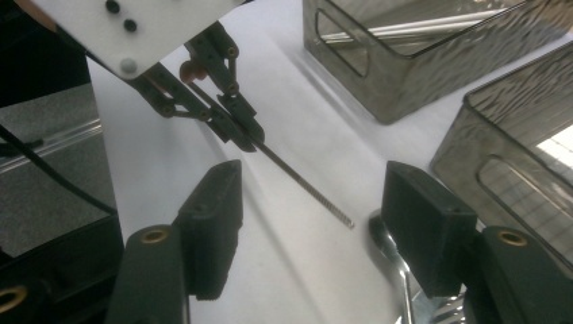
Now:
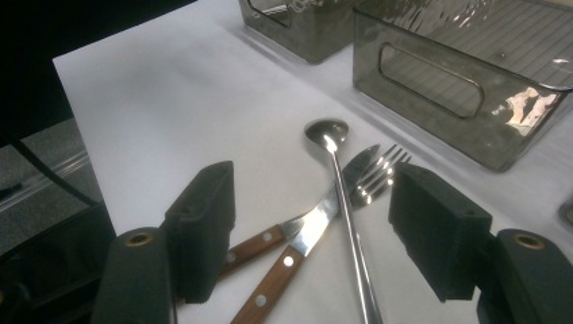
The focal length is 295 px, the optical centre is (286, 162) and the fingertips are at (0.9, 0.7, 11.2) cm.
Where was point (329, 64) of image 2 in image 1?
[401, 126]
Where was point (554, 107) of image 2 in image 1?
out of view
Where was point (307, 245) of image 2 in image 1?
out of view
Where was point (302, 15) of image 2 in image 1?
[385, 71]
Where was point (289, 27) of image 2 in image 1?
[364, 77]
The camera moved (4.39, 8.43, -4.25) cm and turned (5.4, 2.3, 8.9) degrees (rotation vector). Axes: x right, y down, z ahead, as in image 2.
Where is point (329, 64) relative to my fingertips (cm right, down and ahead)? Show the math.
In image 1: (401, 126)
Lens distortion: small
With the camera's turn undone = (401, 126) rotated by (-5.4, -2.3, -8.9) degrees = (382, 138)
Disparity in y = 138 - 64 = 74 px
Pixels from centre = 138 - 162 = -24 px
Depth = (focal length × move down - pixels from centre × move ahead) / disparity = (295 × 8.43 - (-24) × (-4.25)) / 74 = (2486.85 - 102) / 74 = 2384.85 / 74 = 32.2 cm
Right of the camera = (x - centre x) × depth / focal length = (329 - 286) × 32.2 / 295 = 4.7 cm
Down from the camera = (y - centre y) × depth / focal length = (64 - 162) × 32.2 / 295 = -10.7 cm
From the fingertips = (right, down, depth) - fingertips = (4.7, -10.7, 32.2) - (0.9, 0.7, 11.2) = (3.8, -11.4, 21.0) cm
Between the fingers? no
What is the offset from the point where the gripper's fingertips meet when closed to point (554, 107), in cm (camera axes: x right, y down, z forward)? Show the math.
In image 1: out of view, so can't triangulate
Estimated depth ≈ 15.9 cm
Right of the camera ≈ 14.6 cm
Down from the camera ≈ -3.0 cm
From the fingertips = (right, down, depth) - fingertips = (14.6, -3.0, 15.9) - (0.9, 0.7, 11.2) = (13.7, -3.7, 4.7) cm
Between the fingers? no
